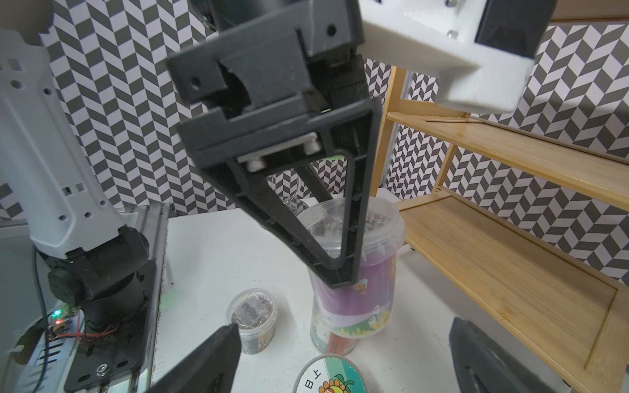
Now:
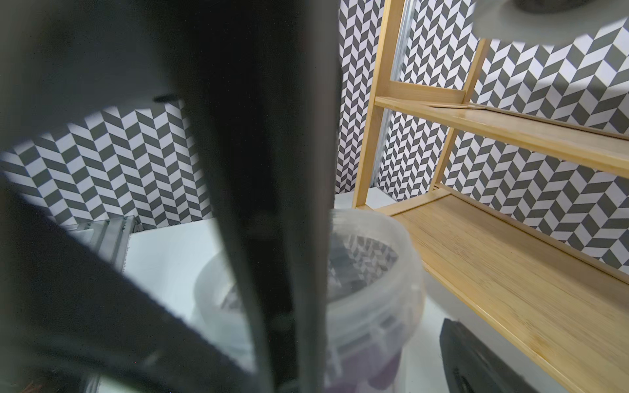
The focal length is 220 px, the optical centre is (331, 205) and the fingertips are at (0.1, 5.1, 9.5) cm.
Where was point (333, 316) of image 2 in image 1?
[364, 237]
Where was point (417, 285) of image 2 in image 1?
[401, 233]
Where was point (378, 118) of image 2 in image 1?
[389, 129]
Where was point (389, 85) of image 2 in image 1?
[399, 103]
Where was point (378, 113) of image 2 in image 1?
[389, 126]
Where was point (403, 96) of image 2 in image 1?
[410, 112]
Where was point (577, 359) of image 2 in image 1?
[537, 326]
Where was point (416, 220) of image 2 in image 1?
[418, 216]
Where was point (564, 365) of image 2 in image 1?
[524, 328]
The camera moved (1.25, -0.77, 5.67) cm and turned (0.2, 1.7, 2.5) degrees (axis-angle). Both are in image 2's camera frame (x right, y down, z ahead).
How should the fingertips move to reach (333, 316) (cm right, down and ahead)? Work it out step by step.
Match in image 1: (364, 237)
Lens distortion: small
Corrected for the turn = (364, 237) rotated by (-0.2, -1.7, -2.5) degrees = (359, 236)
Shift in y = 236 - 316 = -80 px
Pixels from centre = 236 - 205 = 31 px
Depth = (focal length * move down - pixels from centre * move ahead) / shift = (220 * (-0.77) - 31 * 5.67) / (-80) = (-169.4 - 175.77) / (-80) = -345.17 / (-80) = 4.3 cm
Right of the camera ~ 0.0 cm
Down from the camera ~ 2.0 cm
From the fingertips = (right, down, depth) - fingertips = (0.0, 2.0, 4.3) - (0.1, 5.1, 9.5) = (-0.1, -3.1, -5.2) cm
Is that point where the fingertips would close? no
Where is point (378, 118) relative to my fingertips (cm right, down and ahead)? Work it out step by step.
Match in image 1: (389, 129)
Lens distortion: small
Corrected for the turn = (389, 129) rotated by (-0.2, -1.7, -2.5) degrees = (379, 128)
Shift in y = 128 - 118 = 10 px
Pixels from centre = 128 - 205 = -77 px
Depth = (focal length * move down - pixels from centre * move ahead) / shift = (220 * (-0.77) - (-77) * 5.67) / 10 = (-169.4 - (-436.59)) / 10 = 267.19 / 10 = 26.7 cm
Right of the camera ~ 5.7 cm
Down from the camera ~ -10.0 cm
From the fingertips = (right, down, depth) - fingertips = (5.7, -10.0, 26.7) - (0.1, 5.1, 9.5) = (5.6, -15.1, 17.2) cm
Is that point where the fingertips would close? no
